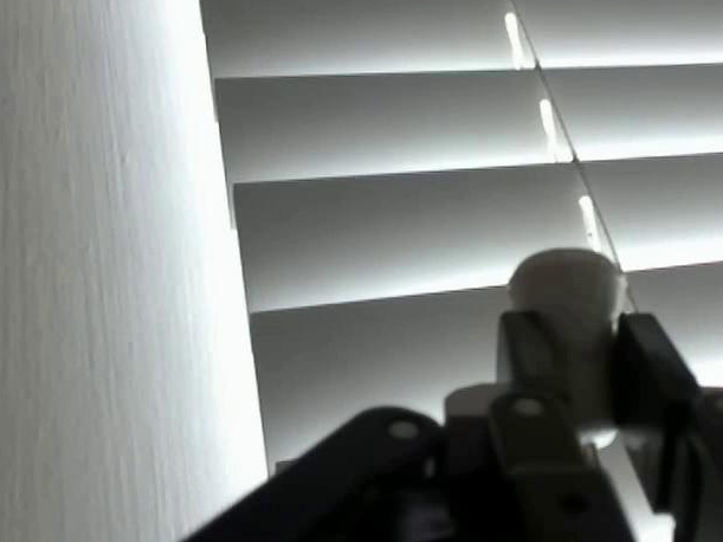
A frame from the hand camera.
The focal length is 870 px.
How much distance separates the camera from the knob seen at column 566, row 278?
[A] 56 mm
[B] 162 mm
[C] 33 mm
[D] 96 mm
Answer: [B] 162 mm
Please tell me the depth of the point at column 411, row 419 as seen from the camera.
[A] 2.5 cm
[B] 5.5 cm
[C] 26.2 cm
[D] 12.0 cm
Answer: [D] 12.0 cm
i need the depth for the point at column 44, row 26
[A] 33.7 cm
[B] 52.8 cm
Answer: [A] 33.7 cm
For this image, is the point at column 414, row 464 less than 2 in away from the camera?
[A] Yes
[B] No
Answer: [B] No
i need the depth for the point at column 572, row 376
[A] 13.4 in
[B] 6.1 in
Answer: [B] 6.1 in
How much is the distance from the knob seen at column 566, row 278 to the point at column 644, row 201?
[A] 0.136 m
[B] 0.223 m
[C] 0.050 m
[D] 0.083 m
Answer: [A] 0.136 m
